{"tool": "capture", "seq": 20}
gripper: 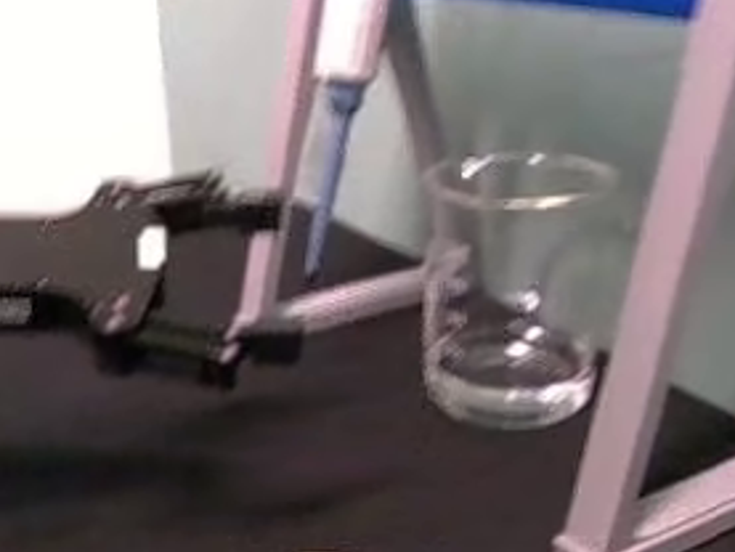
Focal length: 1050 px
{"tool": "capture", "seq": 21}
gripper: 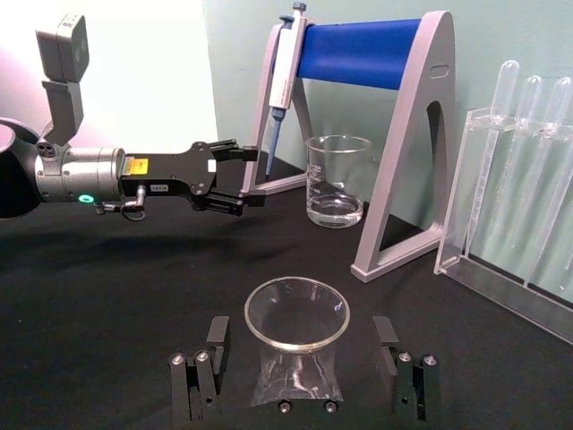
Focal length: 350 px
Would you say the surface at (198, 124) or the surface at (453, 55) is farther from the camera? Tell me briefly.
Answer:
The surface at (198, 124), I'd say.
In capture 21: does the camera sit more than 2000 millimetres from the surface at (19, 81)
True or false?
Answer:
false
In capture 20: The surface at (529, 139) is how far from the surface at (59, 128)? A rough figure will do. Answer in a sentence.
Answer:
I get 604 millimetres.
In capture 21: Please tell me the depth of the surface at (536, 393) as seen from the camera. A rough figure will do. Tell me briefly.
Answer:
Around 271 millimetres.
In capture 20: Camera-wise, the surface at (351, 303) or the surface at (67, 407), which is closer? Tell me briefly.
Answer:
Going with the surface at (67, 407).
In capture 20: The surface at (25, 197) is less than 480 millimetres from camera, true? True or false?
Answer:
false
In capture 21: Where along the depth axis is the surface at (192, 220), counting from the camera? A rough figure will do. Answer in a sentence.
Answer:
The depth is 541 millimetres.
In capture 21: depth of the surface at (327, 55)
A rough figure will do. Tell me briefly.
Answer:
About 446 millimetres.
